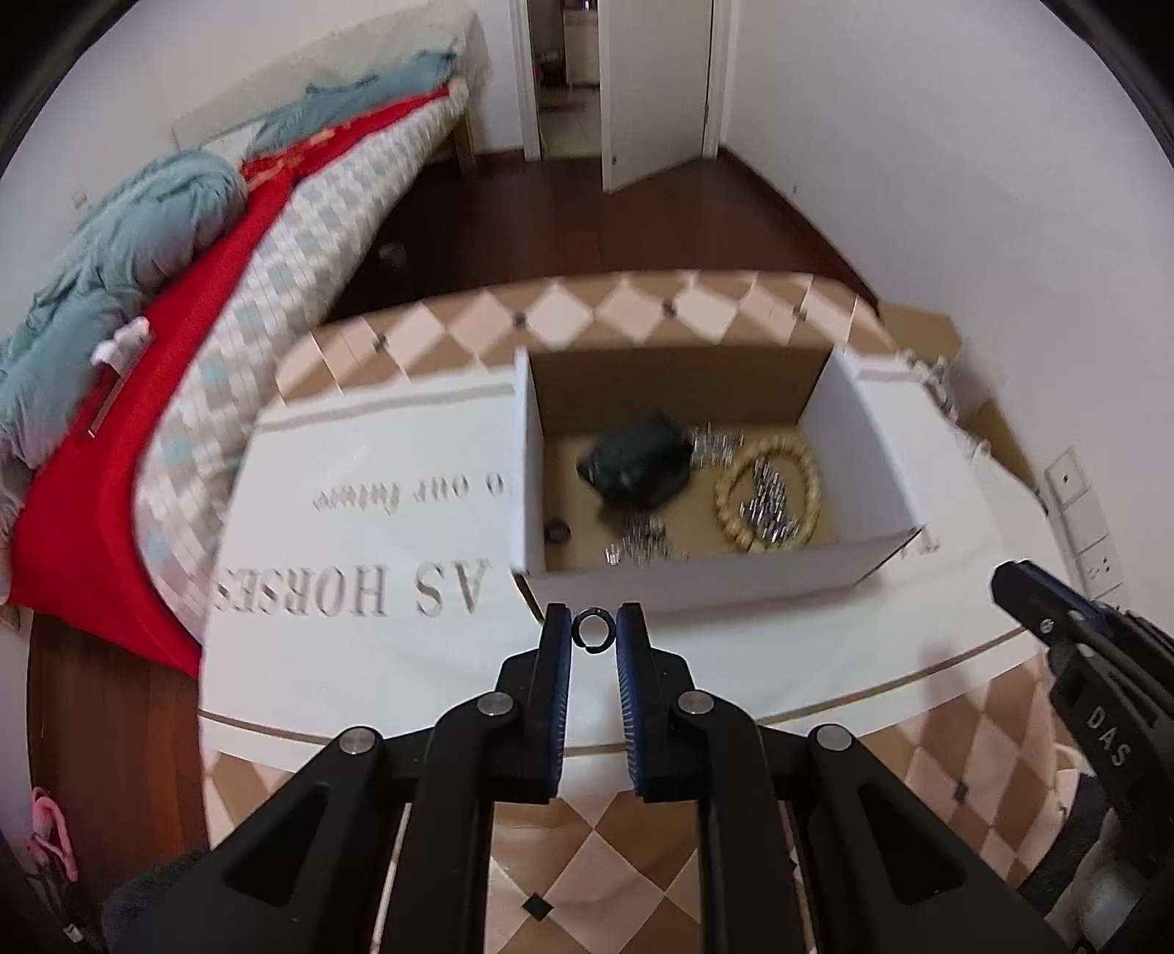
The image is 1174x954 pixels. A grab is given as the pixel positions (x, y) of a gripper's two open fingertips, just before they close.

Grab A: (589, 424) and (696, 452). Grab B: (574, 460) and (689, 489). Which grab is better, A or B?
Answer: B

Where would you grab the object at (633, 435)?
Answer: [[610, 425], [671, 514]]

